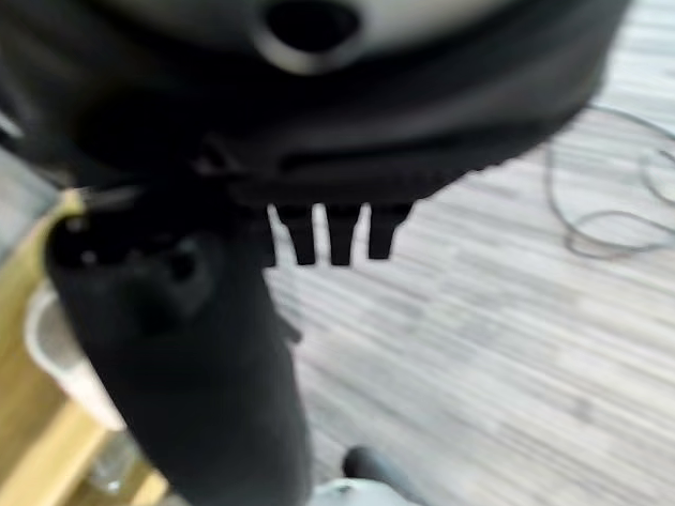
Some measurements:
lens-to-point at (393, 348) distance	22.9 inches
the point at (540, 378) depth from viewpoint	19.6 inches
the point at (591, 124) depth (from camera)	25.7 inches
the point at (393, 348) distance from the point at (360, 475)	8.1 inches
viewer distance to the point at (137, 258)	2.1 inches
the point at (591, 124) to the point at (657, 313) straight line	15.3 inches
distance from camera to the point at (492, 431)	19.0 inches
